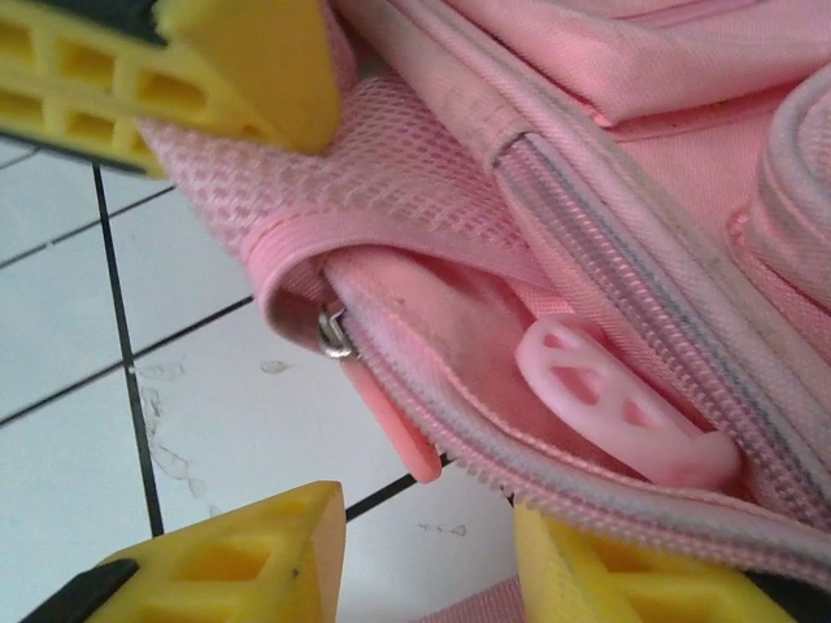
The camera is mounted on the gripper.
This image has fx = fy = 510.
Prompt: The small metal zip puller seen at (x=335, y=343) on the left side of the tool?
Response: Yep.

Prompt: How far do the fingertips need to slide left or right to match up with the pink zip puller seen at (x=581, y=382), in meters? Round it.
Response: Right 0.02 meters.

